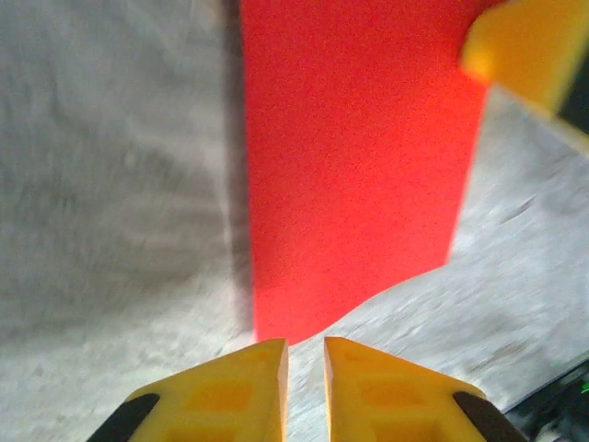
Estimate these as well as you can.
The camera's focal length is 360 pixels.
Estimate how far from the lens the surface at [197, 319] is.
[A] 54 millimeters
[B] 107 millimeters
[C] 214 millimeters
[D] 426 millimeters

[B] 107 millimeters

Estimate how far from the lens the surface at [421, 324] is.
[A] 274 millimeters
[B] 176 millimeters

[B] 176 millimeters

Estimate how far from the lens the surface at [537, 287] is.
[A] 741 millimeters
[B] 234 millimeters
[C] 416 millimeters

[B] 234 millimeters

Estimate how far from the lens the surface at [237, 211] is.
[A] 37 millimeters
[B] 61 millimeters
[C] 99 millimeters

[C] 99 millimeters

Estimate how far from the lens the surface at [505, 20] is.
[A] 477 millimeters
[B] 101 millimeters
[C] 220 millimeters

[B] 101 millimeters

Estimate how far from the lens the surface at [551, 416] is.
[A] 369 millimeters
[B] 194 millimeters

[A] 369 millimeters

